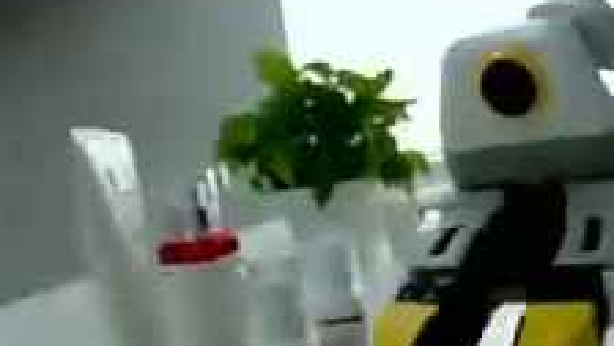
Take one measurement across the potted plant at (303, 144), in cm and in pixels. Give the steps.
Physical size ≈ 37.5 cm
Opposite edges: (221, 130), (426, 166)
Apparent size = √((426 - 221)² + (166 - 130)²) = 208 px
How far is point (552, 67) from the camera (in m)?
0.179
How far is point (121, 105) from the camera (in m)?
2.984
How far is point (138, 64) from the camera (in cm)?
290.1
